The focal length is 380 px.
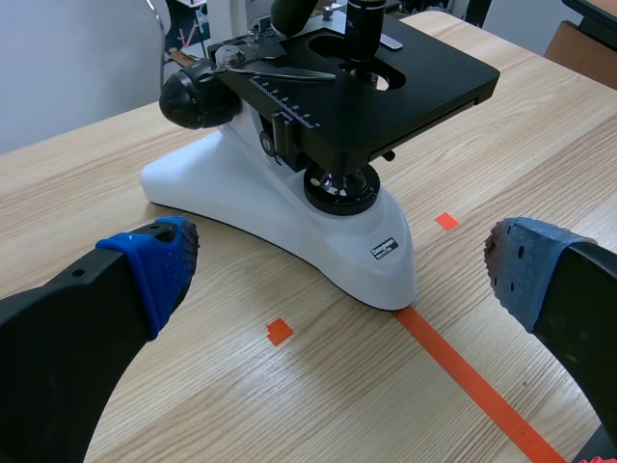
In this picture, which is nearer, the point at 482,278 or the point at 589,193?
the point at 482,278

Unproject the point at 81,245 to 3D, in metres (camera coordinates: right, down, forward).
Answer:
(-0.230, 0.007, 0.376)

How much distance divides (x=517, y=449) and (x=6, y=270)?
46.3 cm

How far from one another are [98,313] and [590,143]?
610mm

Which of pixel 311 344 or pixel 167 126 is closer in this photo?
pixel 311 344

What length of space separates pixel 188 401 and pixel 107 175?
0.289 m

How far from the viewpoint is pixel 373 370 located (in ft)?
0.997

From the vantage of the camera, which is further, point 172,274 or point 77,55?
point 77,55

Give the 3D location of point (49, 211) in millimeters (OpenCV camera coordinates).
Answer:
(-281, -29, 403)

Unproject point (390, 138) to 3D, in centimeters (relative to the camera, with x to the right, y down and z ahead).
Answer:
(4.3, -5.5, 20.8)

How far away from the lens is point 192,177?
374mm

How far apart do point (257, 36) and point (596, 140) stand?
1.579 ft

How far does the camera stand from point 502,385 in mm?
299

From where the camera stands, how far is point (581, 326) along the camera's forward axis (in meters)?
0.083

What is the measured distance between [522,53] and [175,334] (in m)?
0.719

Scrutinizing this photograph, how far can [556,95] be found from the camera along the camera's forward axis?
1.889 ft

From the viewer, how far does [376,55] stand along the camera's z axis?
255 millimetres

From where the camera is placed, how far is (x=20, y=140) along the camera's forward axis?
3.659ft

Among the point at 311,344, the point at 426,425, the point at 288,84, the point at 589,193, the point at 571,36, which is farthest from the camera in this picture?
the point at 571,36

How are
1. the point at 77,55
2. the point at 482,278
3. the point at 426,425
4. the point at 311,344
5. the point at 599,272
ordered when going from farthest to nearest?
the point at 77,55 > the point at 482,278 > the point at 311,344 > the point at 426,425 > the point at 599,272

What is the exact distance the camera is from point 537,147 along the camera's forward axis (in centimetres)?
49.3

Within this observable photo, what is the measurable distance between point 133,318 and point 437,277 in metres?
0.316

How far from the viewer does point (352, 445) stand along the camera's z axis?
27.0 centimetres
